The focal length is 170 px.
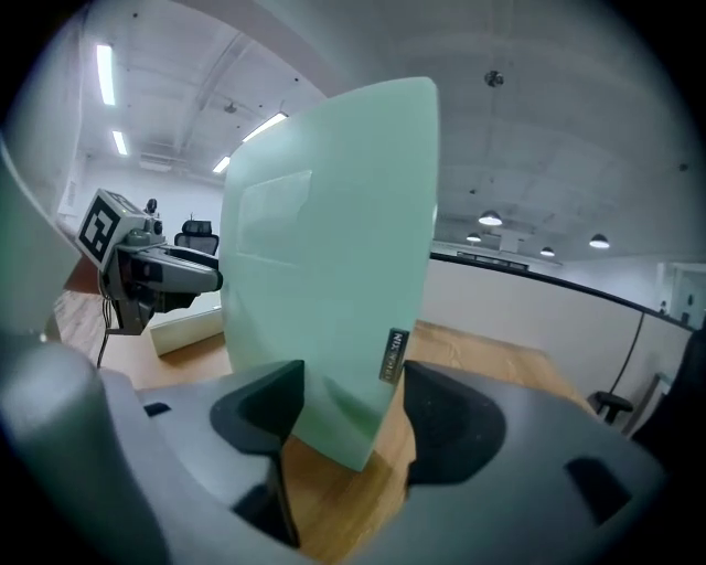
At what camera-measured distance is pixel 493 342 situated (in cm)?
43.0

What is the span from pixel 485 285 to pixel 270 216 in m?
0.619

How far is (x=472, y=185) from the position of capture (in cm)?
313.2

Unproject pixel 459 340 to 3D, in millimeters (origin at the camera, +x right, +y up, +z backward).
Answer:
(331, -191, -449)

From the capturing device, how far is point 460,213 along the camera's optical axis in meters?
4.176

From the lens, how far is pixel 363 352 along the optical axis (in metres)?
0.080

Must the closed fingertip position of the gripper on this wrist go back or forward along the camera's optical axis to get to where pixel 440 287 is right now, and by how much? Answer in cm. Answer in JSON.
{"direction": "forward", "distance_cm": 43.9}

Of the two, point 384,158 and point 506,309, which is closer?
point 384,158

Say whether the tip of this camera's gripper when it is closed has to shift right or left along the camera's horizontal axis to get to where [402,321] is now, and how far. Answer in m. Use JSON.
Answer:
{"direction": "right", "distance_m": 0.029}

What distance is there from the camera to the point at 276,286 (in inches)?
4.09

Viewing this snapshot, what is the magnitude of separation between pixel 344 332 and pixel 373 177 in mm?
78

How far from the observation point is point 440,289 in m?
0.545

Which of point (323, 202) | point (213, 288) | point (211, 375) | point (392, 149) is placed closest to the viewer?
point (392, 149)

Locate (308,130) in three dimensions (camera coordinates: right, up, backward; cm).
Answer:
(-2.9, 9.6, -8.5)

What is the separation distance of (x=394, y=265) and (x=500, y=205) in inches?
210.07

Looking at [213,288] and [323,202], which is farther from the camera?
[213,288]

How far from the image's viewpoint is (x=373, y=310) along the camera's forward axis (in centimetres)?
7.6

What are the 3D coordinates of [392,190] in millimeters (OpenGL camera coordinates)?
(17, 39, -67)

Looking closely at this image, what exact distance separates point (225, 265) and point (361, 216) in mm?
138

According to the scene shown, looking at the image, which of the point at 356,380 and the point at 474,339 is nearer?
the point at 356,380

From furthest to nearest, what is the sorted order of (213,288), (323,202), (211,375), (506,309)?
(506,309) > (211,375) > (213,288) > (323,202)

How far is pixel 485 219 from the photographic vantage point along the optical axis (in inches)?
115.85

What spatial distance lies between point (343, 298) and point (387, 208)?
4.7 cm

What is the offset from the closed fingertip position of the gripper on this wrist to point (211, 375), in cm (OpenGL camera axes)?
(-22.1, -10.3, -9.1)

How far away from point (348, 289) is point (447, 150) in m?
4.051

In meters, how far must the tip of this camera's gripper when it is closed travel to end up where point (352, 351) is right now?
0.029

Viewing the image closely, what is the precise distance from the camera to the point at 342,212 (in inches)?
3.14
